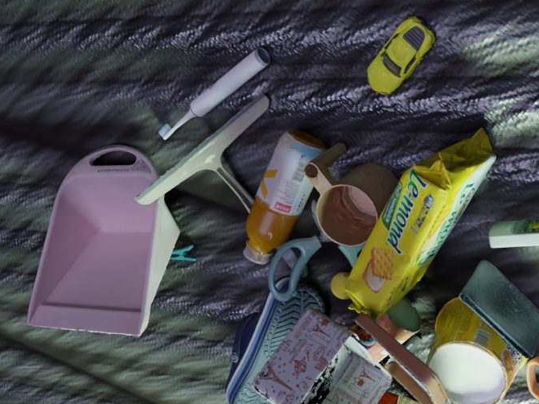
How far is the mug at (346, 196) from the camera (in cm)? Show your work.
Endpoints: (376, 163), (332, 241)
Real size ≈ 11.7 cm
Apparent size = √((376 − 332)² + (241 − 163)²) = 90 px
Focal length ≈ 740 px
Distance = focal length × real size ÷ apparent size = 740 × 11.7 ÷ 90 = 96.2 cm
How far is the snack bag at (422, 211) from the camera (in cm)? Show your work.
Endpoints: (482, 128), (358, 311)
Real size ≈ 27.5 cm
Apparent size = √((482 − 358)² + (311 − 128)²) = 221 px
Distance = focal length × real size ÷ apparent size = 740 × 27.5 ÷ 221 = 92.1 cm
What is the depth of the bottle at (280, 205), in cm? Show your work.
Endpoints: (308, 133), (253, 262)
Real size ≈ 19.3 cm
Apparent size = √((308 − 253)² + (262 − 133)²) = 140 px
Distance = focal length × real size ÷ apparent size = 740 × 19.3 ÷ 140 = 102.0 cm
